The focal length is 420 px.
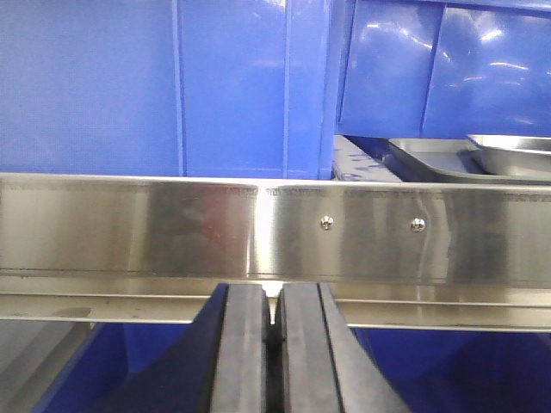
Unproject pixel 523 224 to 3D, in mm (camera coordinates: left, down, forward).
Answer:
(-162, 23, 270)

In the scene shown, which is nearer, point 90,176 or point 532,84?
point 90,176

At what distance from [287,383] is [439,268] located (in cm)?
22.7

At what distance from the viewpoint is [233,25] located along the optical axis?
0.854ft

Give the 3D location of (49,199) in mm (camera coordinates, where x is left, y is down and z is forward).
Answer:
(137, 7, 271)

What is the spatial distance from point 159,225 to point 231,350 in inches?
7.81

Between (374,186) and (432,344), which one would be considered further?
(432,344)

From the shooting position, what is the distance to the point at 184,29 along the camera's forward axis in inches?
10.49

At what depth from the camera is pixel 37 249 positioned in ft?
0.903

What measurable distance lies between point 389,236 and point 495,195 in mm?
68

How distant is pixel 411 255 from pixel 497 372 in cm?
79.7

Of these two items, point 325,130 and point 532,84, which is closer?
point 325,130

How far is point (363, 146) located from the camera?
1.877ft

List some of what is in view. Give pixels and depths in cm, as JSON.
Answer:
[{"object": "silver trays", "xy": [448, 158], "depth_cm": 50.8}]

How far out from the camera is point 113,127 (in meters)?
0.285

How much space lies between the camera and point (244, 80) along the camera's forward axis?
0.273m

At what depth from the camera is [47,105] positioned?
0.283 m

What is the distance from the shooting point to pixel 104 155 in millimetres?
287
